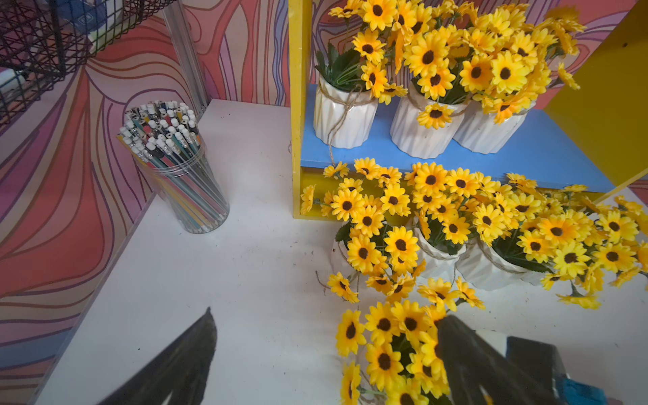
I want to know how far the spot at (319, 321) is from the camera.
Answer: 0.329 m
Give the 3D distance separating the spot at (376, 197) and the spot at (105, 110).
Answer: 0.446 m
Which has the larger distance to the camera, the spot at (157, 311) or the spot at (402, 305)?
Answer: the spot at (157, 311)
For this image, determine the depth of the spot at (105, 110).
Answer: 0.362 m
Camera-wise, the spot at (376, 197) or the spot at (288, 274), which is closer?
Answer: the spot at (376, 197)
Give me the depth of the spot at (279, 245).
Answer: 0.393 m
